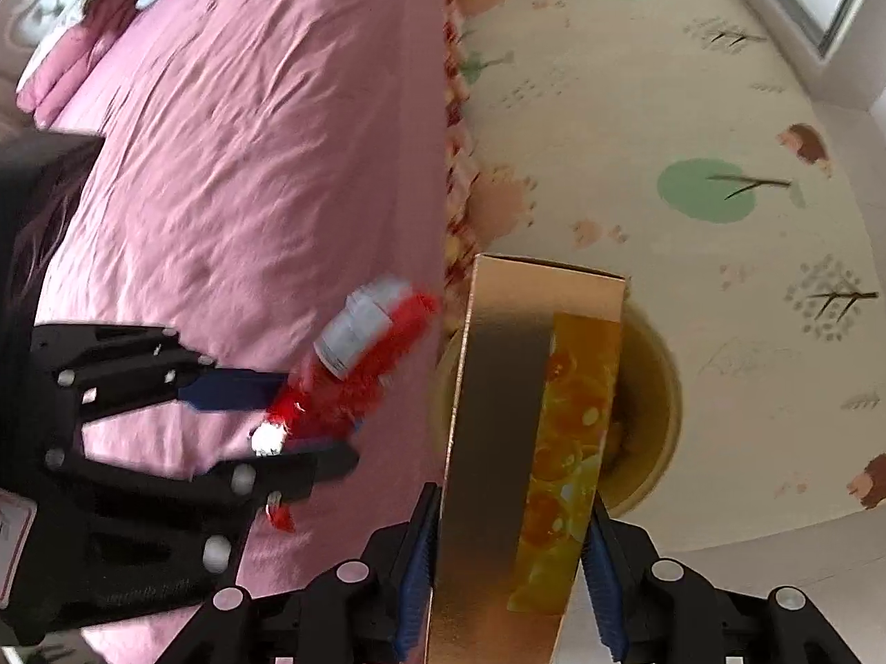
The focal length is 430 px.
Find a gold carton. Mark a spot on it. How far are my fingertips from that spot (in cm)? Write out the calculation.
Where the fingertips would meet: at (510, 502), depth ≈ 12.9 cm
Gold carton: at (542, 335), depth ≈ 9.3 cm
Forward = object depth − fingertip depth = 9.3 − 12.9 = -3.6 cm
Right of the fingertips ≈ 0.7 cm
Down from the fingertips ≈ -4.8 cm
Total distance = √(forward² + right² + down²) = √((-3.6)² + 0.7² + (-4.8)²) = 6.0 cm
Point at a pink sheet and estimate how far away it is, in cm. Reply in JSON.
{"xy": [269, 111], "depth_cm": 28.1}
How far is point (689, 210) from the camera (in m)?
0.716
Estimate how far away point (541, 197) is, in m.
0.764
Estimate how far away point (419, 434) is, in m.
0.368
